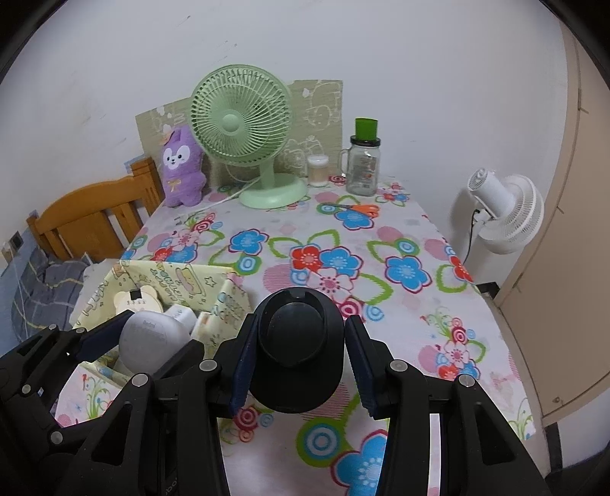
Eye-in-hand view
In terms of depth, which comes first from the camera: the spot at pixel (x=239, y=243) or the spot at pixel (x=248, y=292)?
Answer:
the spot at pixel (x=248, y=292)
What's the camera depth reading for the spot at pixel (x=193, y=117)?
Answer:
about 14.5 in
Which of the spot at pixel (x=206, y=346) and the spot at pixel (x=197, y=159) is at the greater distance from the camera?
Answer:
the spot at pixel (x=197, y=159)
